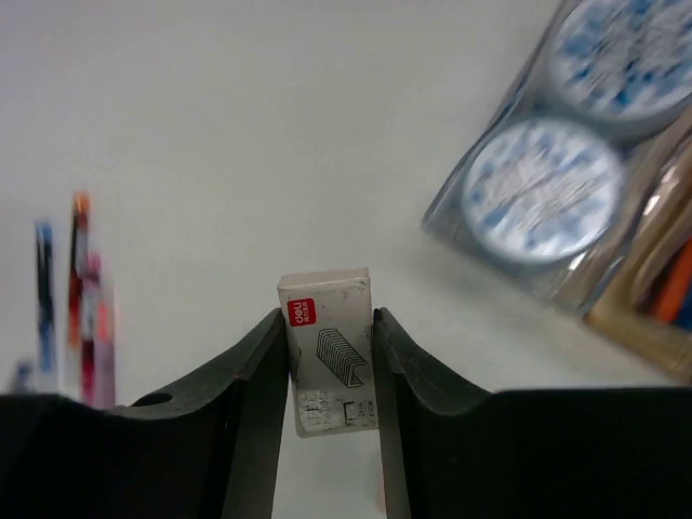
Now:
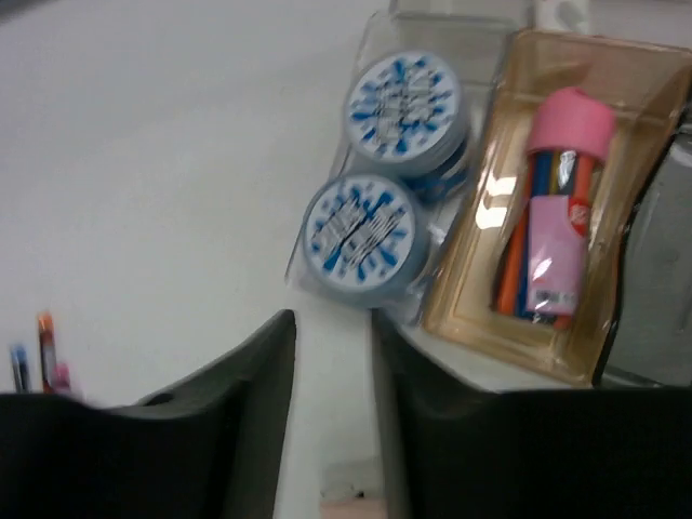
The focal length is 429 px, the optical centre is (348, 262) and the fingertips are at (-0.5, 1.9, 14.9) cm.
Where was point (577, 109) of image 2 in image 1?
out of view
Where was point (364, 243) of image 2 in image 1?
[543, 206]
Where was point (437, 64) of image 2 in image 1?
out of view
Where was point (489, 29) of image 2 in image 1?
out of view
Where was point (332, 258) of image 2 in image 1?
[496, 215]
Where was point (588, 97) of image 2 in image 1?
out of view
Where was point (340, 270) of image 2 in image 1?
[503, 231]
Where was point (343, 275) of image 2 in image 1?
[506, 237]
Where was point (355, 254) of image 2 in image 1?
[527, 216]
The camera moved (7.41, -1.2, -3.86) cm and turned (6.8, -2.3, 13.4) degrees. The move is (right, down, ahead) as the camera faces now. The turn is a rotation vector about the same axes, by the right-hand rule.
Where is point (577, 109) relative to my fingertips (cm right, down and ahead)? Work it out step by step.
Match in image 1: out of view, so can't triangulate
Depth by eye ≈ 22.0 cm
Right of the camera ≈ 11.9 cm
Down from the camera ≈ -7.9 cm
Offset = (right, down, depth) − fingertips = (11.9, -7.9, 22.0) − (-0.5, 1.9, 14.9) = (12.4, -9.8, 7.1) cm
If I closed now, would that point be between the fingertips? no
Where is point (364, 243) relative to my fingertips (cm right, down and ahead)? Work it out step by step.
Match in image 1: (543, 206)
Lens distortion: small
Without the rotation = (543, 206) rotated by (-6.8, 2.3, -13.4) degrees = (548, 211)
Disparity in x = 548 − 364 = 184 px
Pixels from centre = 548 − 348 = 200 px
Depth = (focal length × move right − pixels from centre × move ahead) / disparity = (429 × 7.41 − 200 × (-3.86)) / 184 = (3178.89 − (-772)) / 184 = 3950.89 / 184 = 21.5 cm
Right of the camera = (x − centre x) × depth / focal length = (364 − 348) × 21.5 / 429 = 0.8 cm
Down from the camera = (y − centre y) × depth / focal length = (243 − 262) × 21.5 / 429 = -1.0 cm
Offset = (right, down, depth) − fingertips = (0.8, -1.0, 21.5) − (-0.5, 1.9, 14.9) = (1.3, -2.9, 6.6) cm
If I closed now, would that point be between the fingertips? no
